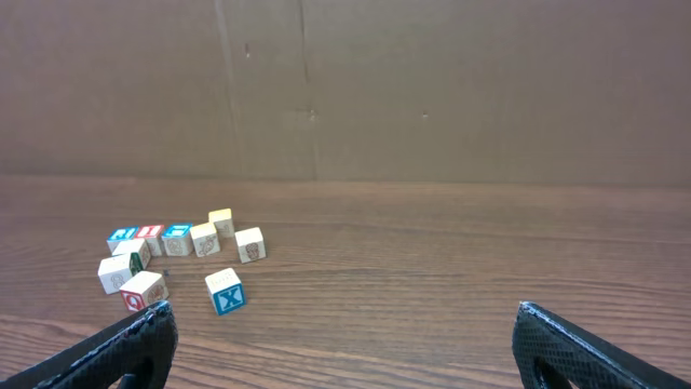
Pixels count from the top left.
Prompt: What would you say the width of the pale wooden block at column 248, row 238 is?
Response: ~3.2 centimetres

